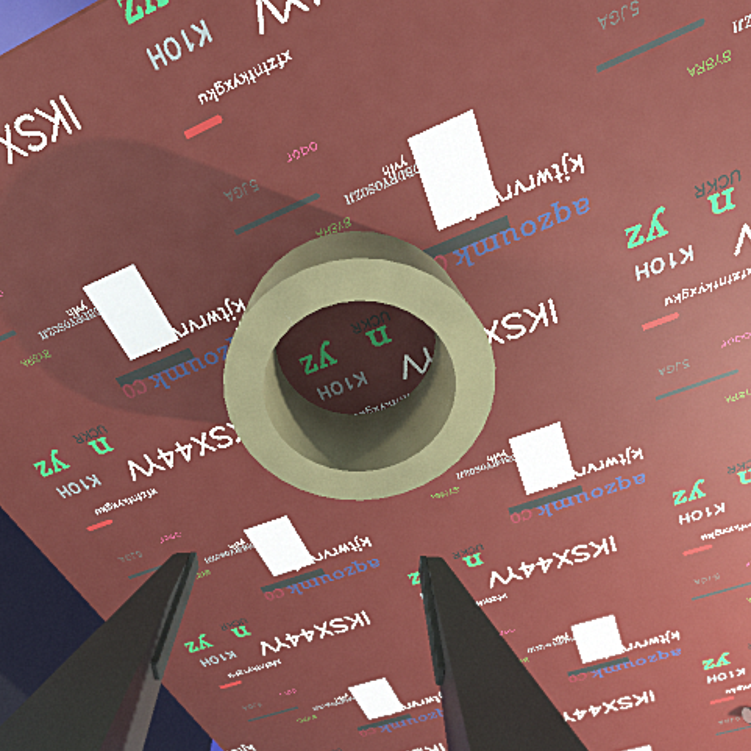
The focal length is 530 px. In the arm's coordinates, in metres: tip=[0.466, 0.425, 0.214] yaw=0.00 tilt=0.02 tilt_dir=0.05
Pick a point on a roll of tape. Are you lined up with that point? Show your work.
Roll of tape: at (377, 437)
Where the gripper would land: (319, 374)
Gap right in the image ≈ 0.027 m
Gap up in the image ≈ -0.022 m
Image right, in the arm's axes = (cos(yaw), sin(yaw)) = (cos(0.00), sin(0.00)) = (1.000, 0.000)
Image up, in the arm's axes = (-sin(yaw), cos(yaw)) = (0.000, 1.000)
Move = gap right * image right + gap up * image up = 0.027 * (1.000, 0.000) + (-0.022) * (0.000, 1.000) = (0.027, -0.022) m
New position = tip + move = (0.466, 0.425) + (0.027, -0.022) = (0.493, 0.403) m
Length of the move = sqrt(0.027^2 + (-0.022)^2) = 0.035 m
Lined up (within 0.02 m)? 0.035 >= 0.02, so no
